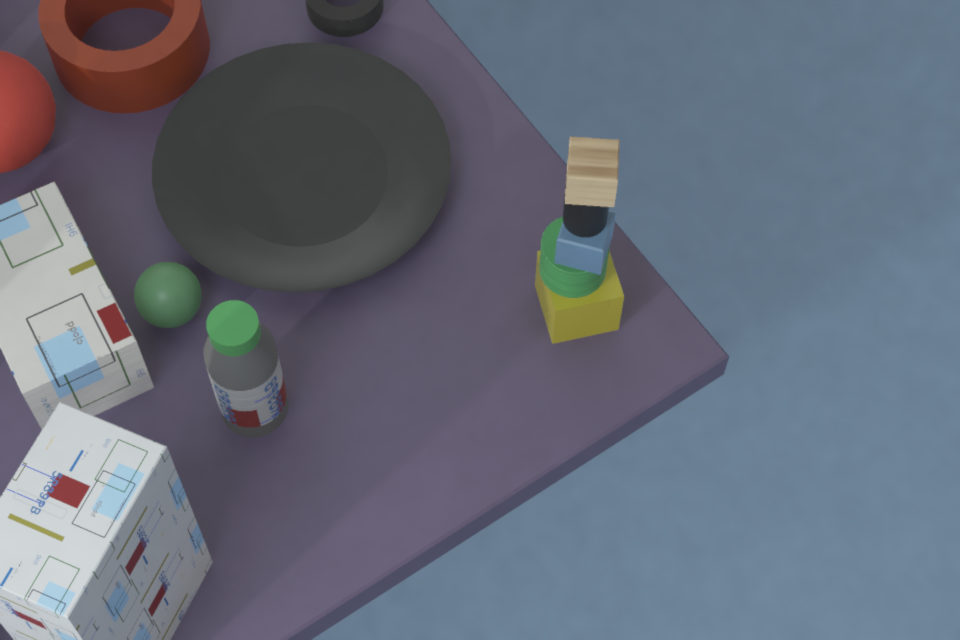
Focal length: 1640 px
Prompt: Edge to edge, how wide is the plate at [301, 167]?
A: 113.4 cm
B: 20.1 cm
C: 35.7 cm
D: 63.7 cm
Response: B

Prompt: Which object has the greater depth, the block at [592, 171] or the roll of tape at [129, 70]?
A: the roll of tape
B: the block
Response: A

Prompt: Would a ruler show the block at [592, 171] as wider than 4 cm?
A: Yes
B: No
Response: B

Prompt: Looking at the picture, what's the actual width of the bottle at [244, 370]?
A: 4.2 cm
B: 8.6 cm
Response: A

